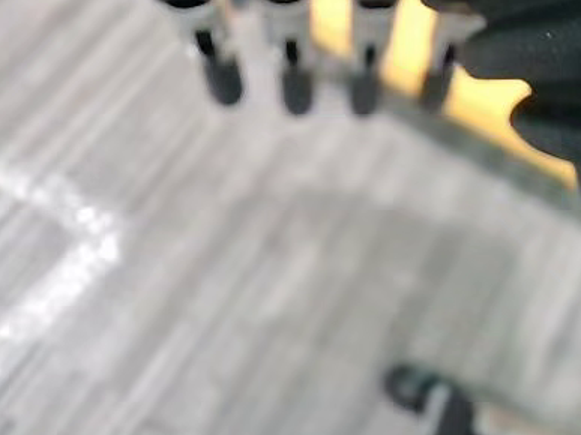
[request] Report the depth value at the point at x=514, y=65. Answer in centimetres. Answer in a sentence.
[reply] Looking through the camera, the point at x=514, y=65 is about 6.9 cm away.
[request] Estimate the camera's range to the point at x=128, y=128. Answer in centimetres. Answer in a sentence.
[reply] The point at x=128, y=128 sits 69.6 cm from the camera.
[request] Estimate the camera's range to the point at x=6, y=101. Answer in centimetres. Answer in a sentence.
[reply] The distance between the lens and the point at x=6, y=101 is 73.9 cm.
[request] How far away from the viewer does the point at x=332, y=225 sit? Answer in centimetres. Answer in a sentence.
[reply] In this image, the depth of the point at x=332, y=225 is roughly 61.9 cm.
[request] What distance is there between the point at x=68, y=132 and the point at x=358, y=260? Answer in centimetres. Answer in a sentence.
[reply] The real-world distance between the point at x=68, y=132 and the point at x=358, y=260 is approximately 47.6 cm.
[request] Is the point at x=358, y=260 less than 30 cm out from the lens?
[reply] no
